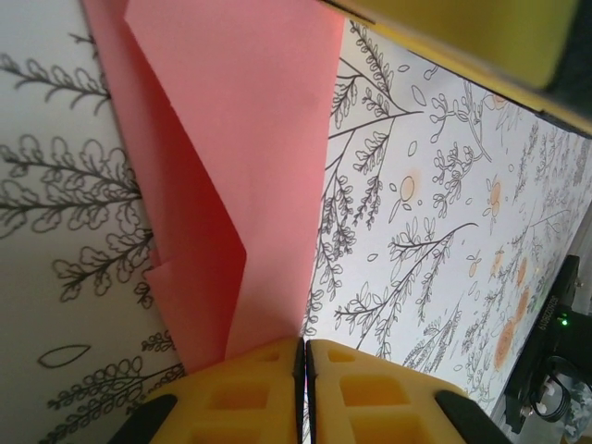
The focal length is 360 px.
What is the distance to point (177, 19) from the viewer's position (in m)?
0.060

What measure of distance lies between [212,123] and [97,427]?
0.059m

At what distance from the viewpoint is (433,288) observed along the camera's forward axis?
0.515 feet

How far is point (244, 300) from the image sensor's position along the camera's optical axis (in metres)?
0.079

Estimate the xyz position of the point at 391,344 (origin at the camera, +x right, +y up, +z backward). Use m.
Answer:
(0.036, -0.047, -0.140)

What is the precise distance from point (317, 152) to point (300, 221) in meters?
0.017

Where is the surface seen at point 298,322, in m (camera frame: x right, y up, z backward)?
(0.000, -0.026, -0.092)

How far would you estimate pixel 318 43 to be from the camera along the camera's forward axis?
8.3 cm

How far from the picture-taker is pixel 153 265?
0.067m

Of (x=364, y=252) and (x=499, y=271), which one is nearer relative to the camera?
(x=364, y=252)

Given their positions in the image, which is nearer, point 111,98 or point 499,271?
point 111,98

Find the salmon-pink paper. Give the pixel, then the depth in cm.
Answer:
[242, 157], 7.2 cm

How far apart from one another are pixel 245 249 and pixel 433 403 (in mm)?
45

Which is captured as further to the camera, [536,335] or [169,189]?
[536,335]

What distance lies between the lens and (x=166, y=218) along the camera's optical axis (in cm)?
6.5

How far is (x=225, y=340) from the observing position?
7.7 cm

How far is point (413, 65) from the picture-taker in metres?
0.115

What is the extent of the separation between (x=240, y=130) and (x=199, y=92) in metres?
0.011
